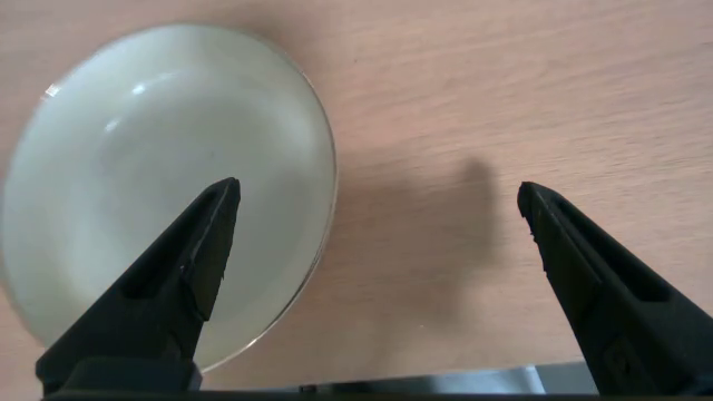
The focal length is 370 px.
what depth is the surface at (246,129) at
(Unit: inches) 8 in.
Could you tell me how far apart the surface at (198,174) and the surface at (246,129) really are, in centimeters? 4 cm.
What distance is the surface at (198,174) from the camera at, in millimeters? 201 mm.
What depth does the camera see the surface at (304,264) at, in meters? 0.16 m.
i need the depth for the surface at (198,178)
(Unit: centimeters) 20 cm.
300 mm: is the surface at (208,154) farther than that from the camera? No.
